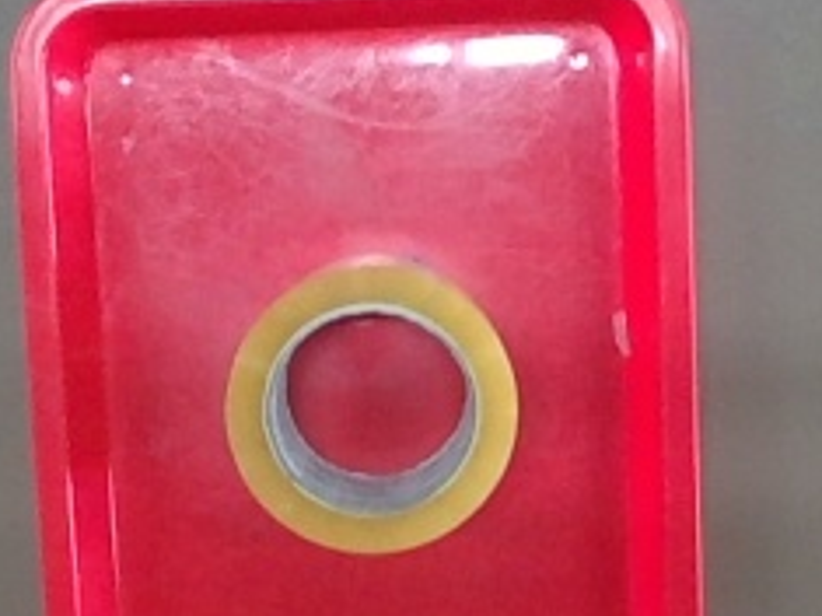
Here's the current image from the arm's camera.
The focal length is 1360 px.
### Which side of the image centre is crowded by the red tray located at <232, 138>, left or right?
Left

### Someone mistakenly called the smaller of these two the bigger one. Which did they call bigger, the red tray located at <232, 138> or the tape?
The tape

